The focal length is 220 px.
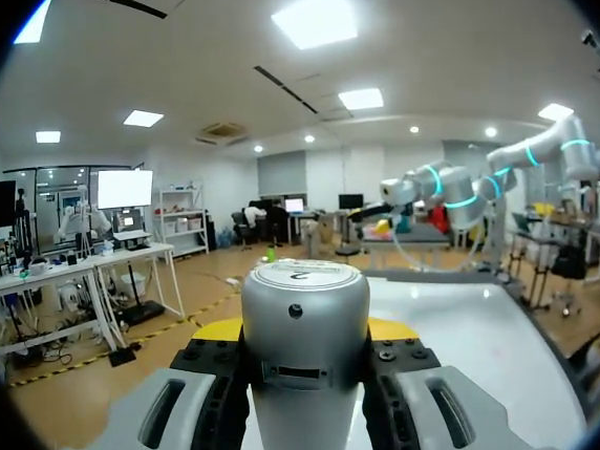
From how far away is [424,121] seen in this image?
3313 mm

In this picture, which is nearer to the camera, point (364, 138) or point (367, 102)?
point (367, 102)

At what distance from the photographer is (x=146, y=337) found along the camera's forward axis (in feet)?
4.657

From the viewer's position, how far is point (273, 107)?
3.208 metres

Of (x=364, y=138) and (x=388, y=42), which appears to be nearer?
(x=388, y=42)

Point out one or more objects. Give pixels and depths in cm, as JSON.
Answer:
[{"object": "probe", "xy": [304, 331], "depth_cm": 6.8}]

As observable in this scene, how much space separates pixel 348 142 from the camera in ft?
15.756

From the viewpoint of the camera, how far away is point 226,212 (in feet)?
17.663

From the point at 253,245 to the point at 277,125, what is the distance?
291.9cm

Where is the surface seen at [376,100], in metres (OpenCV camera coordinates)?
(1.146, -1.917, 2.877)

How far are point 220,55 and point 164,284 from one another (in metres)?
3.004

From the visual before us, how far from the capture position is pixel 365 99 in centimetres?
286.9

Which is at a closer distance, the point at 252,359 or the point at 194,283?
the point at 252,359

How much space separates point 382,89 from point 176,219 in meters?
4.574

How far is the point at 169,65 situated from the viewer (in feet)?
5.389

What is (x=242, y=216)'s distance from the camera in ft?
18.200

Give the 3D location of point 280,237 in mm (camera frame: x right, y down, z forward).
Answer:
(-477, 310, 5449)

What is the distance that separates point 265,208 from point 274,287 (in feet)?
18.364
